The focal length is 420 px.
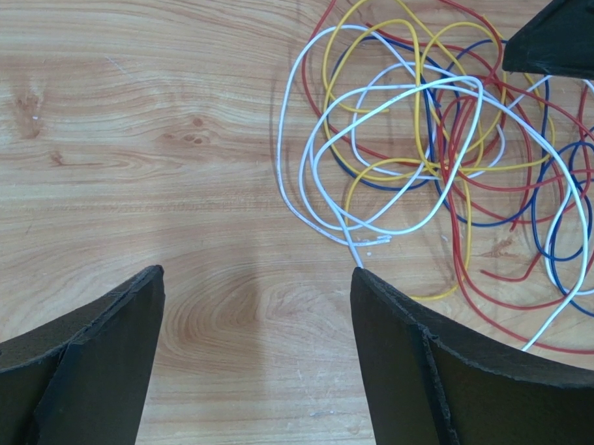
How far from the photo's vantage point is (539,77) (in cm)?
29.7

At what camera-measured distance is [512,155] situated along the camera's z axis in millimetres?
281

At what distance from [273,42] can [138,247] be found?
147 millimetres

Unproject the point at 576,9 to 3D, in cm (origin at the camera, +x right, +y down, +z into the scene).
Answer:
(10.1, -7.7, 16.3)

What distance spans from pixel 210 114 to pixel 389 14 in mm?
138

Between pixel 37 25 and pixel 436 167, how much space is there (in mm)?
247

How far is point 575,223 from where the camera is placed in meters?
0.282

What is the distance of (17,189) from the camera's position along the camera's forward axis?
0.686 feet

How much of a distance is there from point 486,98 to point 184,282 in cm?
21.7

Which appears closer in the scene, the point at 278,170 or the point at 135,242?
the point at 135,242

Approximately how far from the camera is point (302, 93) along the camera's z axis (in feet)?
0.840

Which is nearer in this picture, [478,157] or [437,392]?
[437,392]

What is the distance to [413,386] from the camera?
9.1cm

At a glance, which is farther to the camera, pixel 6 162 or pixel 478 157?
pixel 478 157

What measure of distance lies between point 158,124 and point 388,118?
138 millimetres

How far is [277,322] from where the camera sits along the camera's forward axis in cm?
22.8

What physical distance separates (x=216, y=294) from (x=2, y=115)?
0.494 feet

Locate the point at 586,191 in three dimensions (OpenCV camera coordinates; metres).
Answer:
(0.186, -0.020, 0.289)

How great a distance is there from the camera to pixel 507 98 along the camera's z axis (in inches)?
11.36

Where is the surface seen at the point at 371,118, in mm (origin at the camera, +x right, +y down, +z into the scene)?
(45, -63, 263)

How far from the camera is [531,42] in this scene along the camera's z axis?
0.580 feet

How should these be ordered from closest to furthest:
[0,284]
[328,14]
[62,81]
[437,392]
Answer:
[437,392] < [0,284] < [62,81] < [328,14]

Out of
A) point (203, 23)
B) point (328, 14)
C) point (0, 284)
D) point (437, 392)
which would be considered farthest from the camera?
point (328, 14)
